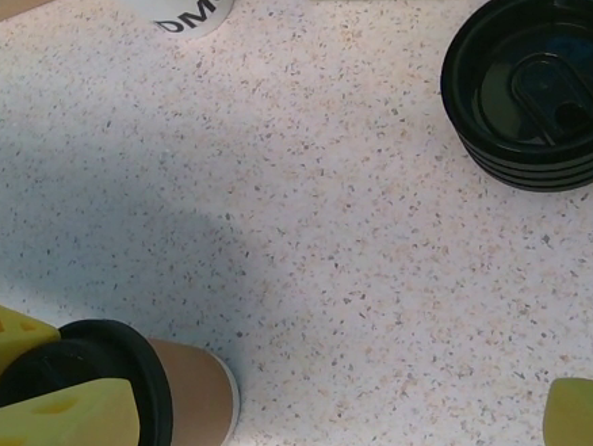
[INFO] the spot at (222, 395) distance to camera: 0.287 meters.
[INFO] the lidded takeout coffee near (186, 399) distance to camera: 0.245 meters.
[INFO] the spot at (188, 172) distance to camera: 0.365 meters.
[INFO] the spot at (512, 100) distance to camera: 0.236 meters.
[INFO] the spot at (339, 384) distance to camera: 0.290 meters.
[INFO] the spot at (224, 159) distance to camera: 0.355 meters.
